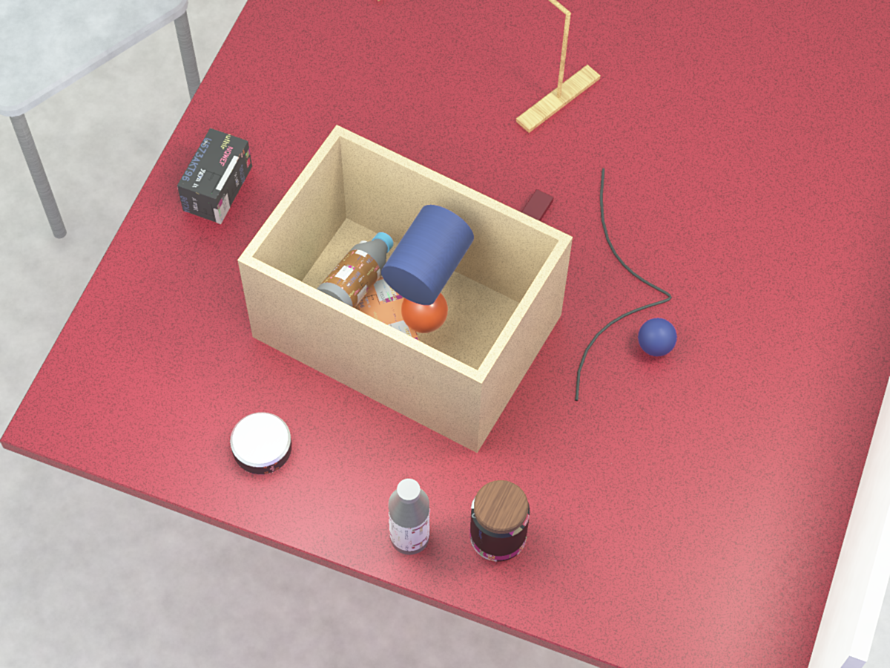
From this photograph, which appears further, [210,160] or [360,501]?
[210,160]

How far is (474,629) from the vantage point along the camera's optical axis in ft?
10.029

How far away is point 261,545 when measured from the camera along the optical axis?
3133 millimetres

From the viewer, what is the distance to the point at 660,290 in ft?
8.100

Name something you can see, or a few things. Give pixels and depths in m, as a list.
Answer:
- ball [657, 337]: 2.375 m

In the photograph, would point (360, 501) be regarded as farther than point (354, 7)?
No

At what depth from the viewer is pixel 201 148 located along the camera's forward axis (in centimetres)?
250.3

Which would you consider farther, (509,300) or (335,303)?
(509,300)

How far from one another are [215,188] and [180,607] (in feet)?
3.150

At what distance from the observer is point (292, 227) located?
7.647 feet

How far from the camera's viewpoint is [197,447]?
2342 millimetres

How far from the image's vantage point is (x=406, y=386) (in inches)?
89.89

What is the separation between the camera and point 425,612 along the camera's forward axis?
3072mm

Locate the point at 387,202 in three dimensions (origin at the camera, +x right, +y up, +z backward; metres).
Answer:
(-0.085, 0.193, -2.422)

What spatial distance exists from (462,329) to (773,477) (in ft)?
1.644

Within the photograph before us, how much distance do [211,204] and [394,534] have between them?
605 mm

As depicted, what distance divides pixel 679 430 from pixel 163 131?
1.664 metres

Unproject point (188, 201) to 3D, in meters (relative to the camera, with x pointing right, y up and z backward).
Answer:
(-0.392, 0.202, -2.501)
